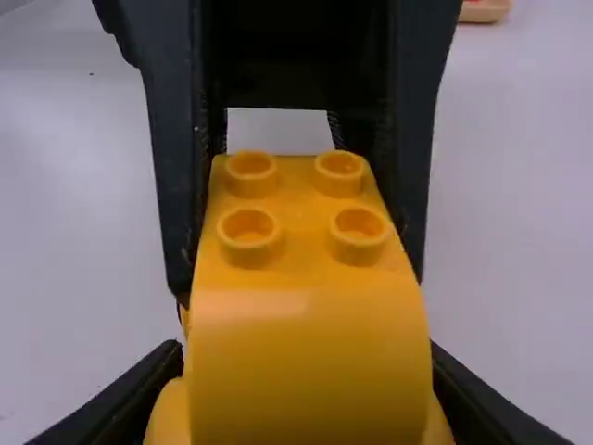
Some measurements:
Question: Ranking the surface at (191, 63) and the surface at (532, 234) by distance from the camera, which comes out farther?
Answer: the surface at (532, 234)

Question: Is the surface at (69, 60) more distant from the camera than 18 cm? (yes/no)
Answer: yes

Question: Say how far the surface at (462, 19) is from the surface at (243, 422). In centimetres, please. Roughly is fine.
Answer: 41 cm

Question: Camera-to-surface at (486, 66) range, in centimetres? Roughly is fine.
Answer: 28 cm

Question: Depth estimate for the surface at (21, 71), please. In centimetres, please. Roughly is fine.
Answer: 25 cm

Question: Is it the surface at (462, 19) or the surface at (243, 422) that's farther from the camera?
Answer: the surface at (462, 19)

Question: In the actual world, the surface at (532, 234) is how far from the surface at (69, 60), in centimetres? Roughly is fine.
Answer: 32 cm

